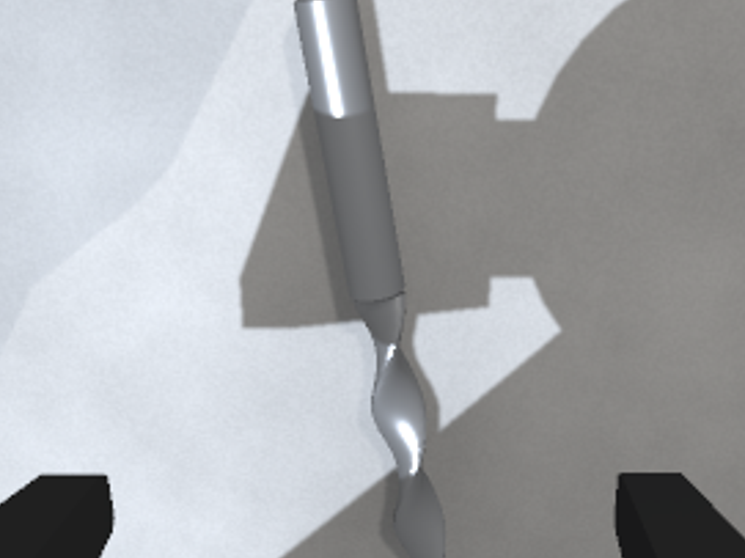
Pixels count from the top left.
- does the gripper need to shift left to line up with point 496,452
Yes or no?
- no
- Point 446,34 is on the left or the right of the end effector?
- right
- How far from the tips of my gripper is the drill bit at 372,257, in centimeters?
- 4.0 centimeters
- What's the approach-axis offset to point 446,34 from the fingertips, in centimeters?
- 4.6 centimeters
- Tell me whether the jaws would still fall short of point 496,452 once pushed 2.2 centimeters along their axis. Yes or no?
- yes
